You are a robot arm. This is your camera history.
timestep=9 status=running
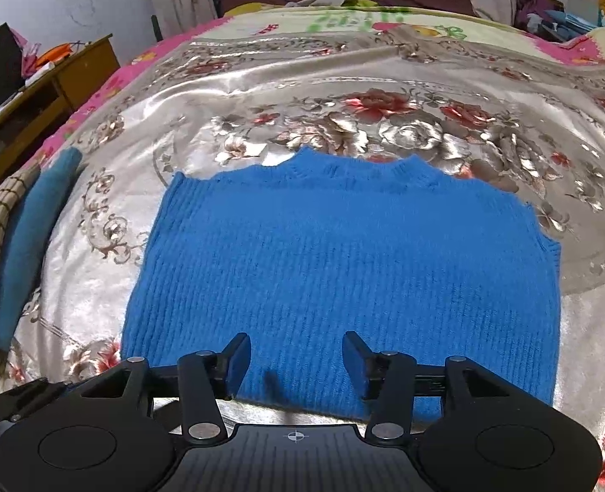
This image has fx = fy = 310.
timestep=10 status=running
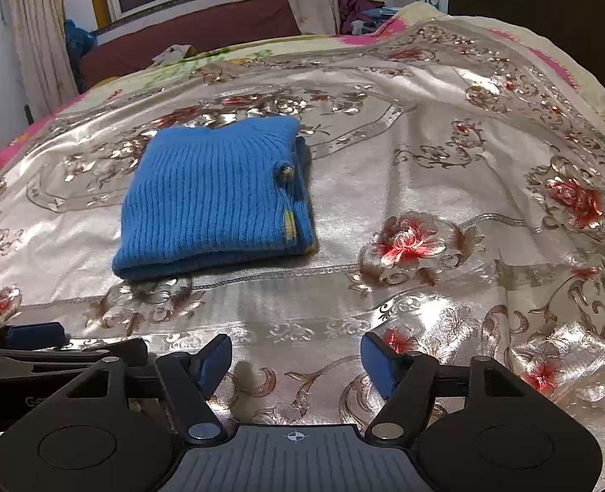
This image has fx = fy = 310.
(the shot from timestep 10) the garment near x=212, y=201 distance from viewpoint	0.24 metres.
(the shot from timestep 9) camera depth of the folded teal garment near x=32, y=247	0.30 metres.
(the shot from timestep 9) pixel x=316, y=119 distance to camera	0.39 metres.
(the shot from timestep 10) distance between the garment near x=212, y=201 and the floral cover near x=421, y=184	0.18 metres.
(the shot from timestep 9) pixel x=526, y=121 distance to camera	0.35 metres.
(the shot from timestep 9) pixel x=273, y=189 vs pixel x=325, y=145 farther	Pixel x=325, y=145.
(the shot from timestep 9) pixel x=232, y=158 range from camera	0.36 metres.
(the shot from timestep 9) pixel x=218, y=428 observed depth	0.06 metres.
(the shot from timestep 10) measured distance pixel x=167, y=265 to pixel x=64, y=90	2.43 metres.
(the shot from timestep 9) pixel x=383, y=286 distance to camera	0.21 metres.
